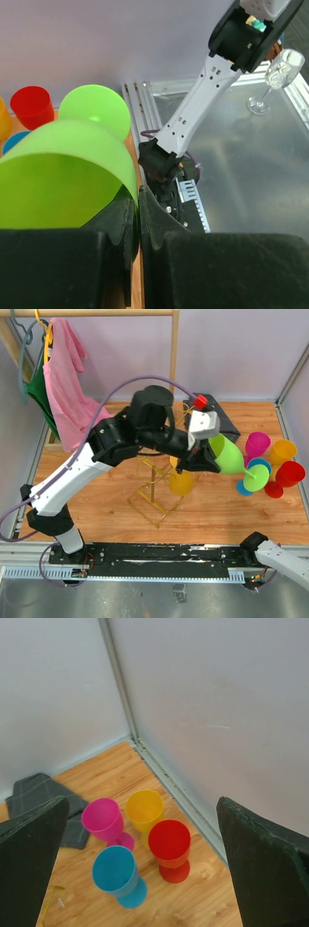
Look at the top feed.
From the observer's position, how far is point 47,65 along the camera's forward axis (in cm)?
63.5

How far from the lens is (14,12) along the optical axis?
0.502 m

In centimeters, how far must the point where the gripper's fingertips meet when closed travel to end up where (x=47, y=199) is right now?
6.0

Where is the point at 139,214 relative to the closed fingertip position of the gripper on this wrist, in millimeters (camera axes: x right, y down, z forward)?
(5, 4, -50)

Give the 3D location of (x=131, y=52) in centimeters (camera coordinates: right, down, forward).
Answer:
(-6.1, -27.2, 66.8)

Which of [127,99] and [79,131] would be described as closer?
[79,131]

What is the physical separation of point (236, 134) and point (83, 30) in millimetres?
479

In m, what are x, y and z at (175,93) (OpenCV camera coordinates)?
(0.062, -0.184, 0.770)

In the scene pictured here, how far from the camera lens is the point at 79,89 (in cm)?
24.1

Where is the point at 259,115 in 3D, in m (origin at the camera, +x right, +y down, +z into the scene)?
(0.310, -0.115, 0.763)

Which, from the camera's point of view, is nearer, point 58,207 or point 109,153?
point 109,153

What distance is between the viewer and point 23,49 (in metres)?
0.577

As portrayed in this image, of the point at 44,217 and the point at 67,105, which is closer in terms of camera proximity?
the point at 44,217

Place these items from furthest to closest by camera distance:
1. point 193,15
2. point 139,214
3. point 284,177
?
point 284,177 > point 193,15 > point 139,214

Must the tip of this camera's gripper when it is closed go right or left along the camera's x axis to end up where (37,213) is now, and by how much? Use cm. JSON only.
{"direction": "left", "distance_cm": 6.1}

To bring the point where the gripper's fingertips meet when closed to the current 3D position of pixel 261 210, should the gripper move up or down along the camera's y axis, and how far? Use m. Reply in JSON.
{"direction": "down", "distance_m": 0.115}

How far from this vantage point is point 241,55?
41.0 centimetres

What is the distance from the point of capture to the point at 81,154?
0.101 metres

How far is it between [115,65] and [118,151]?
2.030ft

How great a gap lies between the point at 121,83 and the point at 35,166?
0.650m

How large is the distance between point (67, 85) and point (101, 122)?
1.734ft

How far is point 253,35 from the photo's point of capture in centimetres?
40.0

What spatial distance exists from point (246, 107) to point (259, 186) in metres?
0.251

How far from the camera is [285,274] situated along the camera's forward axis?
31 mm

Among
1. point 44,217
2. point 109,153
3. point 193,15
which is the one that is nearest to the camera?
point 109,153

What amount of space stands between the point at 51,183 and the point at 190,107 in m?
0.342

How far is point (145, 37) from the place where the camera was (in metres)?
0.635
